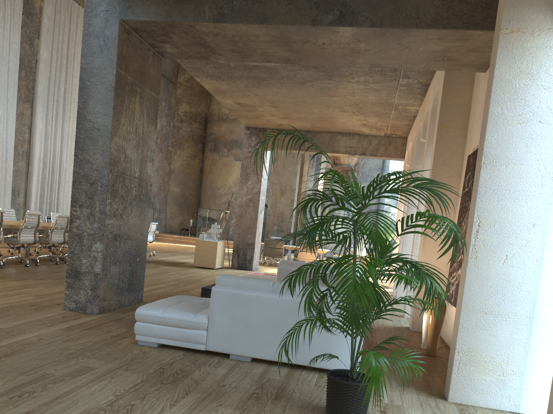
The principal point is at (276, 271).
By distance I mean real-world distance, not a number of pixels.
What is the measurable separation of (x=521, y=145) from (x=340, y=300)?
1.99m

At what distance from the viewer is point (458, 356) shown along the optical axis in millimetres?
3618

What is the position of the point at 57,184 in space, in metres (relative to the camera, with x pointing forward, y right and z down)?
(17.55, -8.10, -3.22)

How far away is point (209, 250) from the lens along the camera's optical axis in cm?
1221

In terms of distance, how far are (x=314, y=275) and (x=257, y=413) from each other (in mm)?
963

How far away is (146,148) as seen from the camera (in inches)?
240

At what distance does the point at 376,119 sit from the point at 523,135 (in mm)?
7487

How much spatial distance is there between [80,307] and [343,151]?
8.70 meters

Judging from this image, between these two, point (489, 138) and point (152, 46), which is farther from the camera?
point (152, 46)

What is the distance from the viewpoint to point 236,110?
1108 centimetres

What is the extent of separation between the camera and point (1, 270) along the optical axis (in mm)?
8121

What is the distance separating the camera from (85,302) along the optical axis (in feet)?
17.9

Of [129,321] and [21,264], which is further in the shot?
[21,264]

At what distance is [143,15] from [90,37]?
0.66 metres

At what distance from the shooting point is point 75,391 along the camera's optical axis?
306 centimetres

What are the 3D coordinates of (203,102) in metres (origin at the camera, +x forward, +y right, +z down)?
(28.12, -4.30, -10.00)

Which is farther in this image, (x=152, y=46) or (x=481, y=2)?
(x=152, y=46)

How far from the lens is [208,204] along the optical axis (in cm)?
2746

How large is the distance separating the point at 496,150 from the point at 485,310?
3.90 ft

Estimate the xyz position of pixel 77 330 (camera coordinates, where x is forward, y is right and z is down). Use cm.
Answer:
(463, -194, 58)

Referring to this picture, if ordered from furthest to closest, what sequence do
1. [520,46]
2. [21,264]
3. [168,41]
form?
[21,264]
[168,41]
[520,46]

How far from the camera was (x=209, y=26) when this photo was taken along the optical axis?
5078mm

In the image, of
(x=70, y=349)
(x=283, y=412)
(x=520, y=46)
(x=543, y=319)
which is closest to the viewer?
(x=283, y=412)
